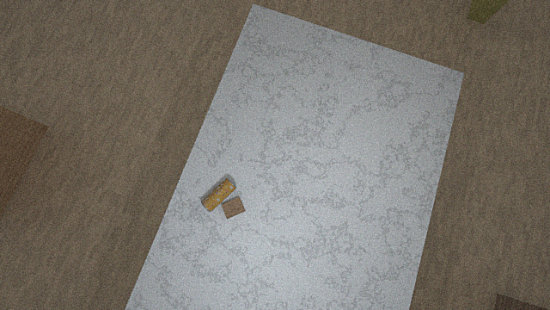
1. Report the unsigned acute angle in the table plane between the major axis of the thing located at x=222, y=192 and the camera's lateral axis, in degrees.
44
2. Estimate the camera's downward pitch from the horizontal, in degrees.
78
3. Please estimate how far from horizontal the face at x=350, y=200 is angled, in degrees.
0
